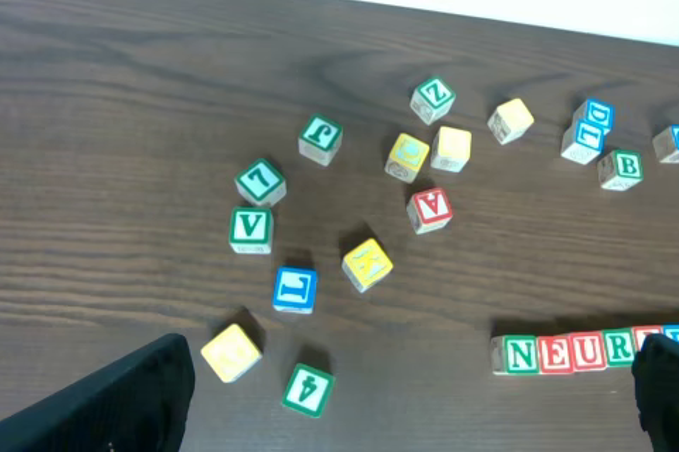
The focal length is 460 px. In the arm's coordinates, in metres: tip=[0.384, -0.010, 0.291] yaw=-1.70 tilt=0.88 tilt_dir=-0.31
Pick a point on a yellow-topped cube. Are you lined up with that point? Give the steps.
Yellow-topped cube: pixel (232, 353)
Going straight down, the gripper lands at: (331, 382)
Error right in the image ≈ -0.072 m
Error up in the image ≈ 0.019 m
Image right, in the arm's axes = (cos(yaw), sin(yaw)) = (cos(-1.70), sin(-1.70)) = (-0.129, -0.992)
Image up, in the arm's axes = (-sin(yaw), cos(yaw)) = (0.992, -0.129)
Move = error right × image right + error up × image up = -0.072 × (-0.129, -0.992) + 0.019 × (0.992, -0.129) = (0.028, 0.069) m
New position = tip + move = (0.384, -0.010) + (0.028, 0.069) = (0.412, 0.059) m
Distance to move = √(0.028² + 0.069²) = 0.074 m
Lined up (within 0.02 m)? 0.074 ≥ 0.02, so no
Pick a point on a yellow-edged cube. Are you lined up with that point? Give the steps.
Yellow-edged cube: pixel (408, 154)
Going straight down, the gripper lands at: (331, 382)
Error right in the image ≈ 0.056 m
Error up in the image ≈ 0.193 m
Image right, in the arm's axes = (cos(yaw), sin(yaw)) = (cos(-1.70), sin(-1.70)) = (-0.129, -0.992)
Image up, in the arm's axes = (-sin(yaw), cos(yaw)) = (0.992, -0.129)
Move = error right × image right + error up × image up = 0.056 × (-0.129, -0.992) + 0.193 × (0.992, -0.129) = (0.184, -0.080) m
New position = tip + move = (0.384, -0.010) + (0.184, -0.080) = (0.568, -0.090) m
Distance to move = √(0.184² + (-0.080)²) = 0.201 m
Lined up (within 0.02 m)? 0.201 ≥ 0.02, so no
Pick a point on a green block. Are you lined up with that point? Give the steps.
Green block: pixel (619, 338)
Going straight down, the gripper lands at: (331, 382)
Error right in the image ≈ 0.241 m
Error up in the image ≈ 0.037 m
Image right, in the arm's axes = (cos(yaw), sin(yaw)) = (cos(-1.70), sin(-1.70)) = (-0.129, -0.992)
Image up, in the arm's axes = (-sin(yaw), cos(yaw)) = (0.992, -0.129)
Move = error right × image right + error up × image up = 0.241 × (-0.129, -0.992) + 0.037 × (0.992, -0.129) = (0.006, -0.244) m
New position = tip + move = (0.384, -0.010) + (0.006, -0.244) = (0.390, -0.254) m
Distance to move = √(0.006² + (-0.244)²) = 0.244 m
Lined up (within 0.02 m)? 0.244 ≥ 0.02, so no
